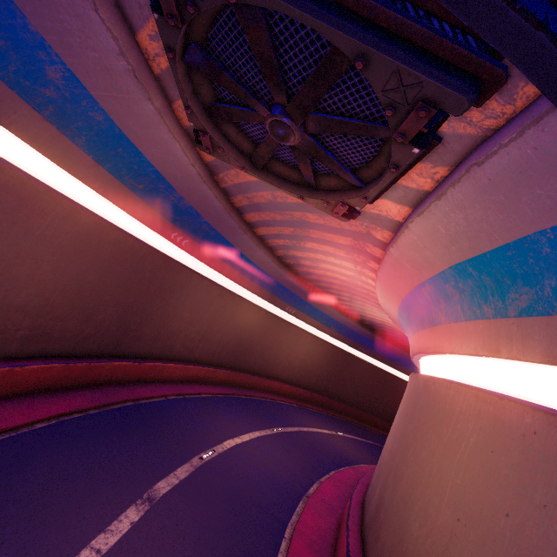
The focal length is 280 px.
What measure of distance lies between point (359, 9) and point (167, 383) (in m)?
20.7

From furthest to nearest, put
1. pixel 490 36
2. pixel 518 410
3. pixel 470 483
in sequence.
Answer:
pixel 470 483 → pixel 518 410 → pixel 490 36

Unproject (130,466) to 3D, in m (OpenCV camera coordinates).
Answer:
(-5.44, 6.91, 10.22)

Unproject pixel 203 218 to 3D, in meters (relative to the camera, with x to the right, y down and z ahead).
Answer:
(-4.13, -3.27, 15.27)

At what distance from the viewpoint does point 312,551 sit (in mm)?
10203

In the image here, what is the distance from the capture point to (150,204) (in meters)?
12.9

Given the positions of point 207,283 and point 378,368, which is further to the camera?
point 378,368

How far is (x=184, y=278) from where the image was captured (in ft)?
59.9

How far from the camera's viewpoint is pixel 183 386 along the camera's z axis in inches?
779

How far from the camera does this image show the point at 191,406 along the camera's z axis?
17750 mm

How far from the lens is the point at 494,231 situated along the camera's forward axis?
561 centimetres

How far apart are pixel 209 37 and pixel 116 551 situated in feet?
40.5

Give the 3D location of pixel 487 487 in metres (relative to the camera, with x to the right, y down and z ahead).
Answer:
(4.19, 4.19, 5.58)

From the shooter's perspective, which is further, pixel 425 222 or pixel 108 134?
pixel 108 134

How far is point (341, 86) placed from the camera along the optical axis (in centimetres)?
530

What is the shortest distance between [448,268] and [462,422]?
398 cm

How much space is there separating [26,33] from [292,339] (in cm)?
2925

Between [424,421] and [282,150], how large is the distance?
9.56 meters

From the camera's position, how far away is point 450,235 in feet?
22.0

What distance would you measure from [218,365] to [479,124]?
23872mm

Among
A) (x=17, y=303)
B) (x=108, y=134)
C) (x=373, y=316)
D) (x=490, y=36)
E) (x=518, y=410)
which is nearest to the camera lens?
(x=490, y=36)

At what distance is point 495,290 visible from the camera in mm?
6406

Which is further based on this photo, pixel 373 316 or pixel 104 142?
pixel 373 316
